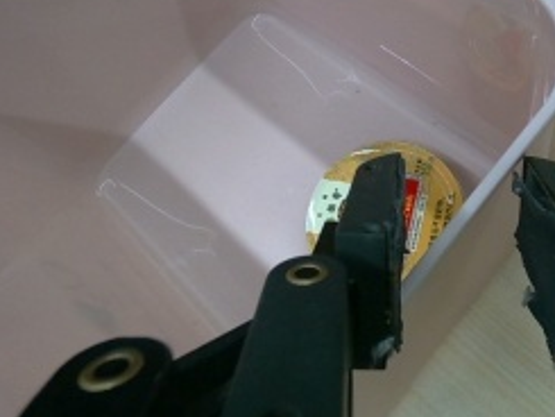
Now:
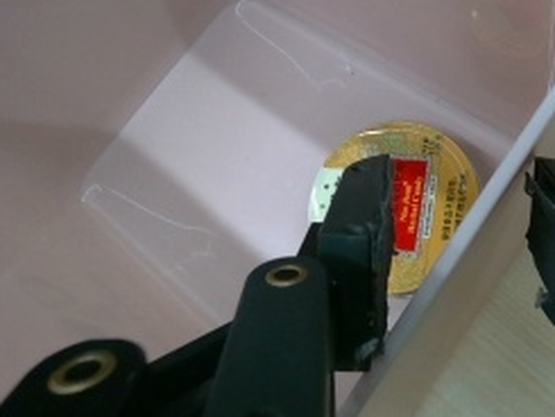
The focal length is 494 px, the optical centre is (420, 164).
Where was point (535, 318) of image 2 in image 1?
[512, 323]
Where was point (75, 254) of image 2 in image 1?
[81, 256]
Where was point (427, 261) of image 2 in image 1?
[412, 269]
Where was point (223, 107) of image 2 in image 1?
[228, 121]
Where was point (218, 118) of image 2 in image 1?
[223, 132]
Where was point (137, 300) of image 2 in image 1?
[138, 300]
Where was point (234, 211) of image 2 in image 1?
[235, 219]
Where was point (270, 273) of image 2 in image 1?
on the gripper
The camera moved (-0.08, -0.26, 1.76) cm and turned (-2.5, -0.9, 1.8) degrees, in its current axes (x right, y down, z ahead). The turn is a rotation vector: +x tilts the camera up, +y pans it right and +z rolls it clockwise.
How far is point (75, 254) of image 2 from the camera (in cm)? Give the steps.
In image 1: (81, 256)
Lens distortion: small
Without the rotation = (81, 256) rotated by (2.5, 0.9, -1.8) degrees = (97, 243)
Shift in x = 97 - 75 = 22 px
Pixels from centre = 97 - 420 = -323 px
Depth = (focal length × move right - pixels from centre × move ahead) / shift = (494 × (-0.08) - (-323) × 1.76) / 22 = (-39.52 - (-568.48)) / 22 = 528.96 / 22 = 24.0 cm
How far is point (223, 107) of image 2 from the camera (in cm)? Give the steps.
In image 1: (228, 121)
Lens distortion: small
Without the rotation = (228, 121) rotated by (2.5, 0.9, -1.8) degrees = (234, 105)
Shift in x = 234 - 223 = 11 px
Pixels from centre = 234 - 420 = -186 px
Depth = (focal length × move right - pixels from centre × move ahead) / shift = (494 × (-0.08) - (-186) × 1.76) / 11 = (-39.52 - (-327.36)) / 11 = 287.84 / 11 = 26.2 cm
